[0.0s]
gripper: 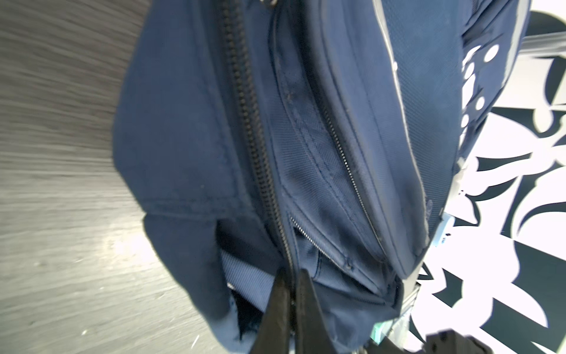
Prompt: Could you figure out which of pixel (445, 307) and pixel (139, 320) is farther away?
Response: pixel (445, 307)

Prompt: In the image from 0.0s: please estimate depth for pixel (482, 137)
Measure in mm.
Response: 603

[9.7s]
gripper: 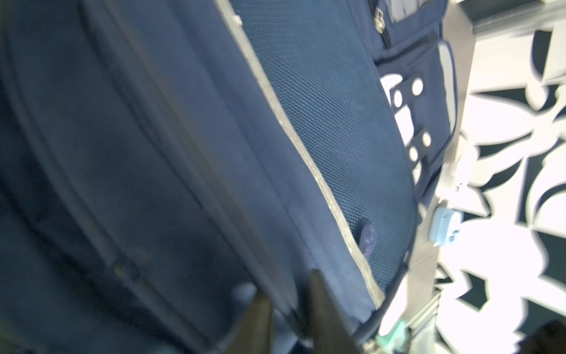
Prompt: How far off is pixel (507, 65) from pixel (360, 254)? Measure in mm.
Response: 725

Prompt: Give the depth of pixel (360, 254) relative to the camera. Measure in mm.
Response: 129

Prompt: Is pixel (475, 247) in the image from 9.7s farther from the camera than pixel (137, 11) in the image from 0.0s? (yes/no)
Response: Yes

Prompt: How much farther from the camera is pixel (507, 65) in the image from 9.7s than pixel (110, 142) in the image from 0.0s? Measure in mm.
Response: 417

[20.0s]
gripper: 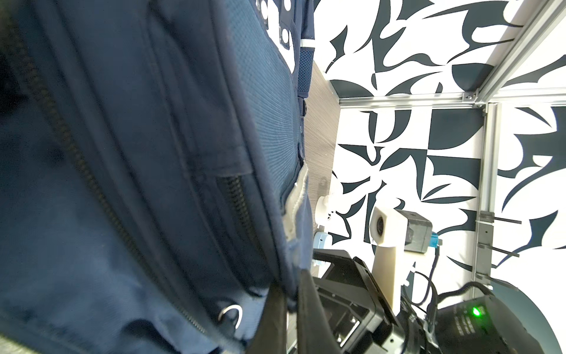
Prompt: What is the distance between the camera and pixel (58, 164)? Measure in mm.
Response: 67

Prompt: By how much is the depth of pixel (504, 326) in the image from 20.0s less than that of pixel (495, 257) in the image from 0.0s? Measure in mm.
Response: 421

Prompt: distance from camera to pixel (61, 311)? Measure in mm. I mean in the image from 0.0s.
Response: 110

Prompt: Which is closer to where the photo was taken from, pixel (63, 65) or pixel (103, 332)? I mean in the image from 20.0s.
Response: pixel (63, 65)

